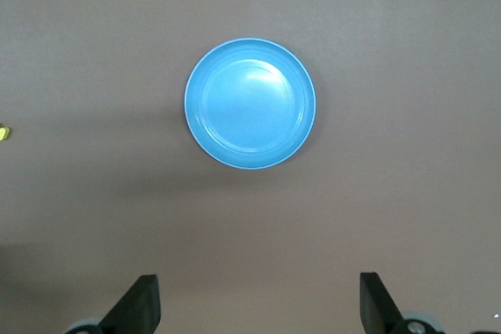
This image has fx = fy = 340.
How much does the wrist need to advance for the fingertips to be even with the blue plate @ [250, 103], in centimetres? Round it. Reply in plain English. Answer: Ignoring sideways offset, the blue plate @ [250, 103] is ahead of the fingertips along the gripper's axis by 38 centimetres.
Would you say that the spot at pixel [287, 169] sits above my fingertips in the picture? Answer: Yes.
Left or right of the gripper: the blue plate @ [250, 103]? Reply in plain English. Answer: The lateral correction needed for the blue plate @ [250, 103] is to the left.
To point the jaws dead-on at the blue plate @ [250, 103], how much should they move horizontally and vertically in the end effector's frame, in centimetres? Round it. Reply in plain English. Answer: Aligning the claw with the blue plate @ [250, 103] in the gripper frame takes 4 centimetres to the left and 10 centimetres up.
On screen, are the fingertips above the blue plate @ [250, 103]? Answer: No.
